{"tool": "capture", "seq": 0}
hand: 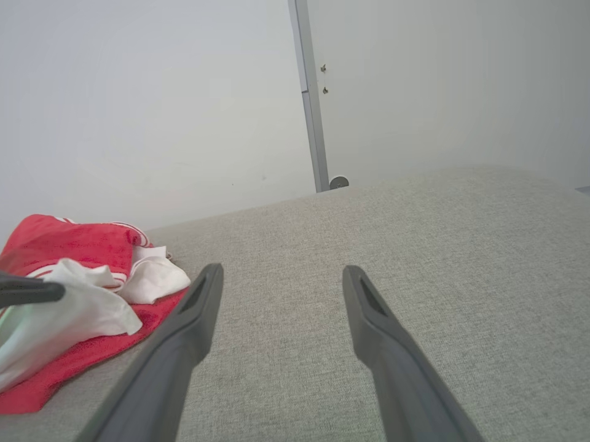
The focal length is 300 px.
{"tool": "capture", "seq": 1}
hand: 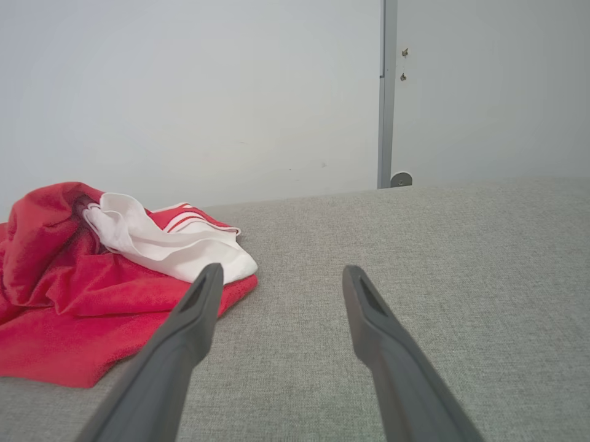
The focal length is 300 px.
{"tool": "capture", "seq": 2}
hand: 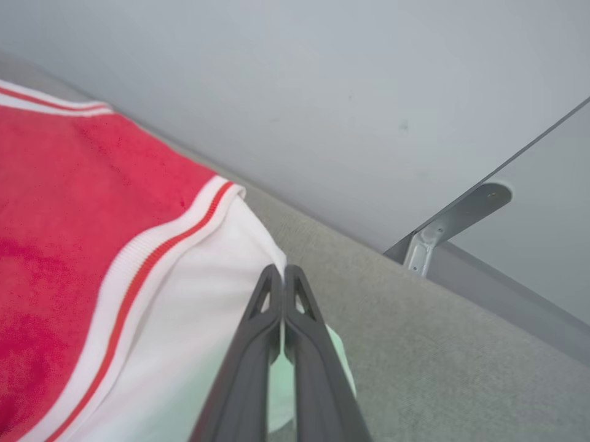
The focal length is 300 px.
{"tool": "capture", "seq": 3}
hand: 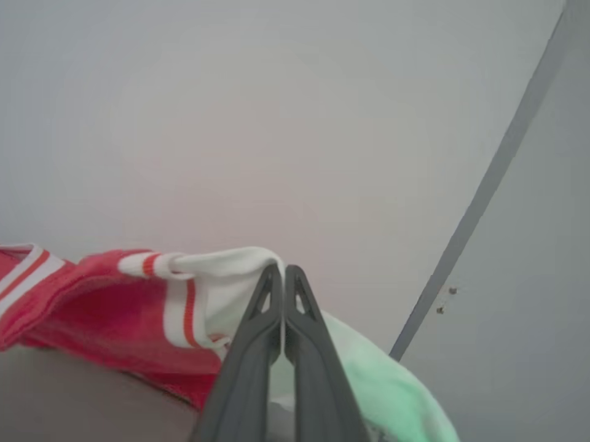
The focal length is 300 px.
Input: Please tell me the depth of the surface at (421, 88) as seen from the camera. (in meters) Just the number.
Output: 0.379
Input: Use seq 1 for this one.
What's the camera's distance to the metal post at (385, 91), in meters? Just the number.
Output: 0.558
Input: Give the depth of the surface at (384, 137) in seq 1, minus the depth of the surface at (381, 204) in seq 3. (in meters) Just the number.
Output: 0.220
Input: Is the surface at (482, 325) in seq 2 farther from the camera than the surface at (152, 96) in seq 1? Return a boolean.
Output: False
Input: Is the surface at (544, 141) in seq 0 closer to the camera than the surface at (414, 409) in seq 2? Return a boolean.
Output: False
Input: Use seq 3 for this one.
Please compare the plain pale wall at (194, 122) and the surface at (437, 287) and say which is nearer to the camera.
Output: plain pale wall at (194, 122)
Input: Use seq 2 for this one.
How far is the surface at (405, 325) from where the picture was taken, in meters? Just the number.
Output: 0.202
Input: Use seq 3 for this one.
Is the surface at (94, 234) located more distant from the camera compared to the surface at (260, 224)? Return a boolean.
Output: True
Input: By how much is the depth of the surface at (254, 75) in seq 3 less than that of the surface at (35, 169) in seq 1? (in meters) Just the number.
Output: 0.244
